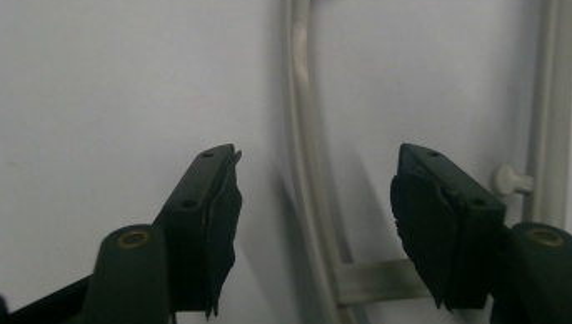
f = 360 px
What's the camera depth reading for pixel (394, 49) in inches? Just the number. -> 5.1
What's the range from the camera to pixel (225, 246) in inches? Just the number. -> 3.1
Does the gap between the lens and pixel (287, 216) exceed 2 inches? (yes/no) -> Yes
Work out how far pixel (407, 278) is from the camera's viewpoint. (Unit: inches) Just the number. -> 4.5
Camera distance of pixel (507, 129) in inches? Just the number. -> 4.9
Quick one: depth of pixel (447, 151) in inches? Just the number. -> 4.8
